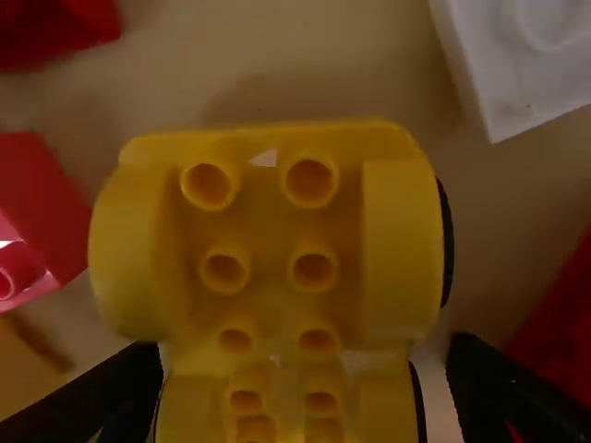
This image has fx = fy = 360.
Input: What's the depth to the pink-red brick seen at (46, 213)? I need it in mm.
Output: 78
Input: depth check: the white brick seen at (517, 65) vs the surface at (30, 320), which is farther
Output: surface at (30, 320)
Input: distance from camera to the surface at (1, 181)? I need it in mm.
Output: 71
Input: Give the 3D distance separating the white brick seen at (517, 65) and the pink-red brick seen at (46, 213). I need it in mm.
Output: 97
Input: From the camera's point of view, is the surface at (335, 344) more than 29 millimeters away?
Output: Yes
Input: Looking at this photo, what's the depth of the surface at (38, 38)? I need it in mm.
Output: 68
